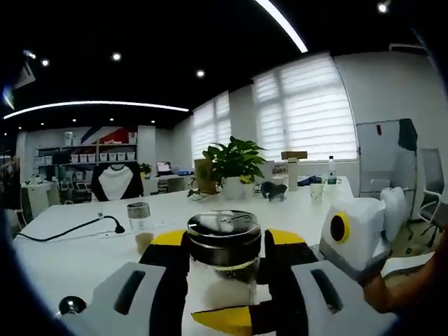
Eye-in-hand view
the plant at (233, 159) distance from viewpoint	0.82 meters
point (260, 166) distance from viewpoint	1.30 meters
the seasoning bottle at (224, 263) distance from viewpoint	0.08 meters
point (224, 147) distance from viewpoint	0.89 meters
